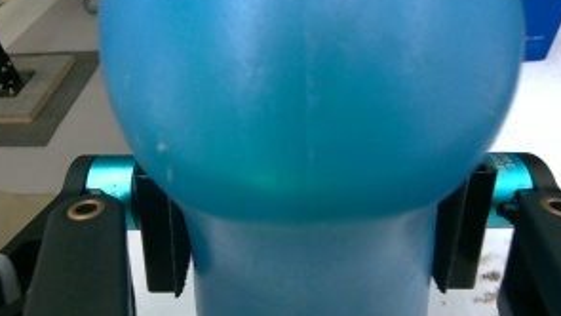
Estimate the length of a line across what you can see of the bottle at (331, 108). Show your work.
Real span ≈ 5.3 cm
Edge pixels: (115, 108), (508, 108)
Apparent span = 508 - 115 = 393 px
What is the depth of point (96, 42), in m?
1.905
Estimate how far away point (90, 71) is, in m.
1.718
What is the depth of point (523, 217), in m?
0.069
